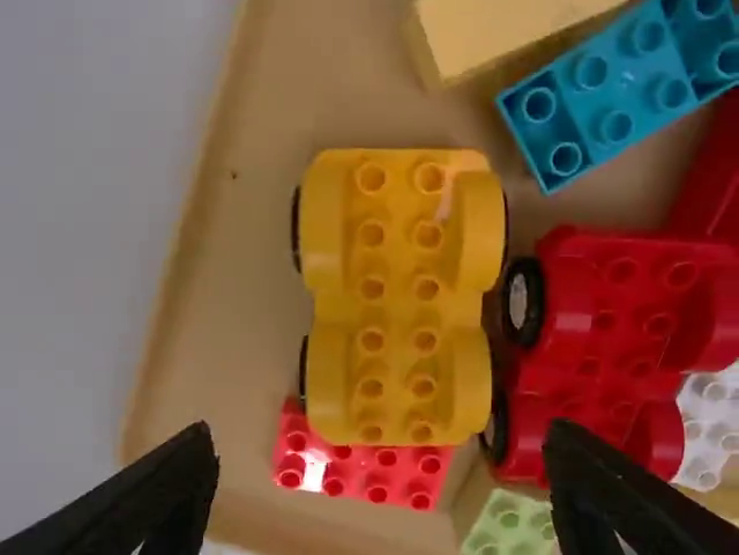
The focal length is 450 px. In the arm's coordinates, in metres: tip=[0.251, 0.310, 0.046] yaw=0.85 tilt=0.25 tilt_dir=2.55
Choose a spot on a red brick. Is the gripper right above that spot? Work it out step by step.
Red brick: at (364, 468)
Going straight down, the gripper lands at: (386, 360)
Offset right in the picture ≈ -0.008 m
Offset up in the picture ≈ -0.050 m
Picture right, in the arm's axes = (cos(yaw), sin(yaw)) = (cos(0.85), sin(0.85)) = (0.660, 0.751)
Picture up, in the arm's axes = (-sin(yaw), cos(yaw)) = (-0.751, 0.660)
Move = offset right · picture right + offset up · picture up = -0.008 · (0.660, 0.751) + (-0.050) · (-0.751, 0.660) = (0.032, -0.039) m
Goal = tip + move = (0.251, 0.310) + (0.032, -0.039) = (0.283, 0.271) m
Length of the move = √(0.032² + (-0.039)²) = 0.050 m
Lined up (within 0.02 m)? 0.050 ≥ 0.02, so no
